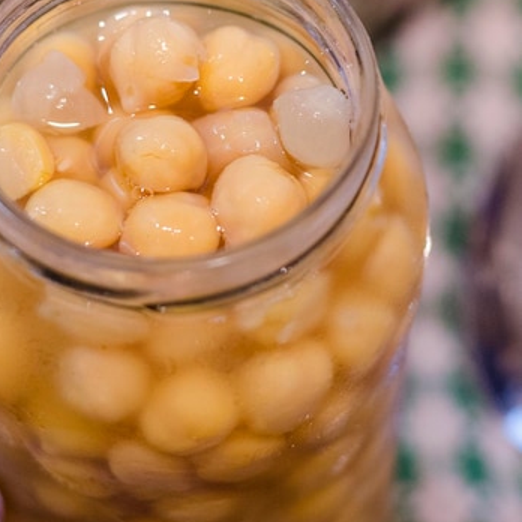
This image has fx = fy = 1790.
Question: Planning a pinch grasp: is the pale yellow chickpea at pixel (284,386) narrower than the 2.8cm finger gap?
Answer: Yes

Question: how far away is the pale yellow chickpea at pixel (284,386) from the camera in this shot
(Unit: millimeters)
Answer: About 246mm.

